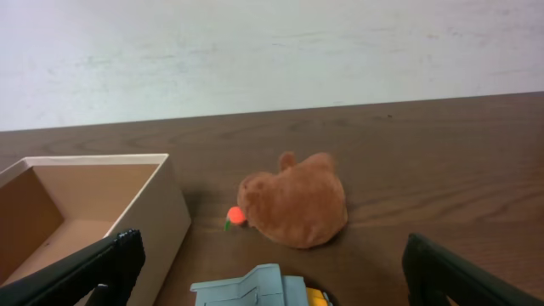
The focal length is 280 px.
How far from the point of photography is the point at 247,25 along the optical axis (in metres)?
0.513

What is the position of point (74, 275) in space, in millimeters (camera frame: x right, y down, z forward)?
(-46, 29, 65)

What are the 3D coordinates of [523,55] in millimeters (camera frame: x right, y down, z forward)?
(499, -189, 538)

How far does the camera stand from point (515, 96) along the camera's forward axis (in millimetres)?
564

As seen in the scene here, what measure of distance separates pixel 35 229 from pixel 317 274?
13.27 inches

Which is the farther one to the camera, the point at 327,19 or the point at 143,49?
the point at 143,49

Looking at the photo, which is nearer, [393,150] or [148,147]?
[393,150]

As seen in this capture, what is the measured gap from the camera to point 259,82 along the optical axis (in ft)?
1.895

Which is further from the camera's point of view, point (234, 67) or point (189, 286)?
point (234, 67)

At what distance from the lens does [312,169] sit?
28.4cm

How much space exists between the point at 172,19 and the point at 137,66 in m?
0.131

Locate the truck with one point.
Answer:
(254, 288)

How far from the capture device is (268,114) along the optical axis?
610 mm

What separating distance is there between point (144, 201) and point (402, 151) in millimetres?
377

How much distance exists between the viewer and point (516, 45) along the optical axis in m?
0.529

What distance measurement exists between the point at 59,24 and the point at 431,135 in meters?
0.729

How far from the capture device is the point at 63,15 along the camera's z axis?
0.528m

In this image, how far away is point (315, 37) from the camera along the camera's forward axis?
534 mm
